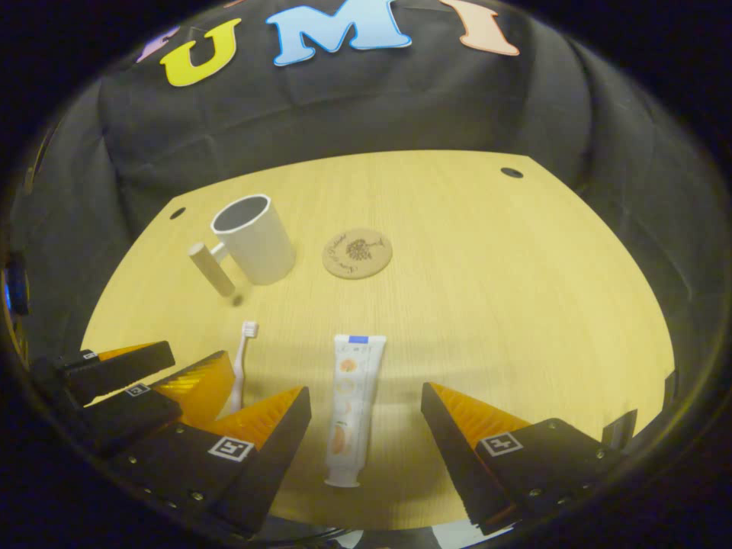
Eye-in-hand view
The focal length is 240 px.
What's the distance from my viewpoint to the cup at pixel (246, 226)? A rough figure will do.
Roughly 23 cm

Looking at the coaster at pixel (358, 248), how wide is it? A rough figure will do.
Roughly 9 cm

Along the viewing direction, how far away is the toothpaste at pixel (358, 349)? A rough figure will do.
Roughly 24 cm

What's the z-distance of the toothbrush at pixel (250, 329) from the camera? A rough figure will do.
Roughly 26 cm

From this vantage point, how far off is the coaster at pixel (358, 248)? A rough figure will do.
Roughly 32 cm

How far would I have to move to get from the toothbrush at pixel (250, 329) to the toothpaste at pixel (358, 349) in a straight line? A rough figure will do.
Roughly 13 cm

